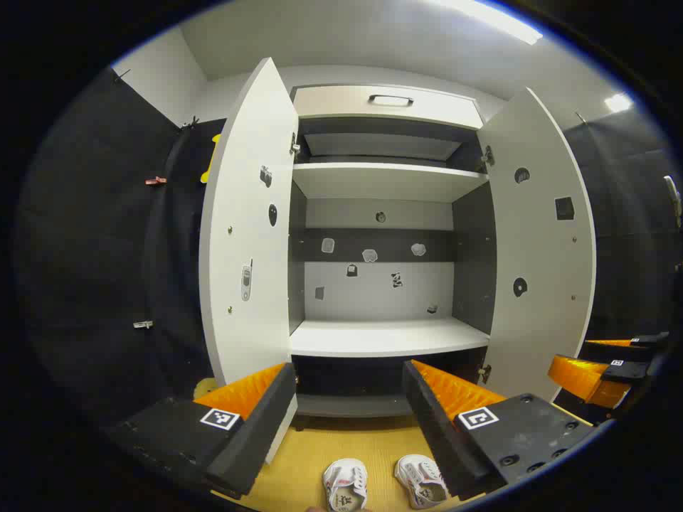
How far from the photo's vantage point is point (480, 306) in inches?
19.66

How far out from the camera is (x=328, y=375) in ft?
2.036

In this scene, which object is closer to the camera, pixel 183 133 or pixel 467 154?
pixel 467 154

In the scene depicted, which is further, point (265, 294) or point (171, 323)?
point (171, 323)

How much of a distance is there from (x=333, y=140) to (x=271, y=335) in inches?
24.39

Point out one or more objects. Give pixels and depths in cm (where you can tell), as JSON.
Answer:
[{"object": "yellow wooden floor", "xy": [350, 437]}, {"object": "shoe cabinet", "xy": [384, 182], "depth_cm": 57.3}]

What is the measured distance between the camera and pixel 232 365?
0.213 m

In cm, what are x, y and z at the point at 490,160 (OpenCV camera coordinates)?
(35.1, -26.0, 40.9)

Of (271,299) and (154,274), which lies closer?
(271,299)

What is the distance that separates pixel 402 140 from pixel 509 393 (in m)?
0.786

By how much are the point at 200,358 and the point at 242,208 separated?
914 millimetres

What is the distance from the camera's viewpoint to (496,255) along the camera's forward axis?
432 mm

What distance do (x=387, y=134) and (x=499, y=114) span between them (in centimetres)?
33.2

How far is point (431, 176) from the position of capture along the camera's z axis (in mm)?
499

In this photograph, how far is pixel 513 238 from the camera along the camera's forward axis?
14.17 inches

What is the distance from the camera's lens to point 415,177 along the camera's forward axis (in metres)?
0.521

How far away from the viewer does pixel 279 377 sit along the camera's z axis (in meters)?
0.121

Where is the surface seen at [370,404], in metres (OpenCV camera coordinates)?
(0.069, 0.423, 0.455)
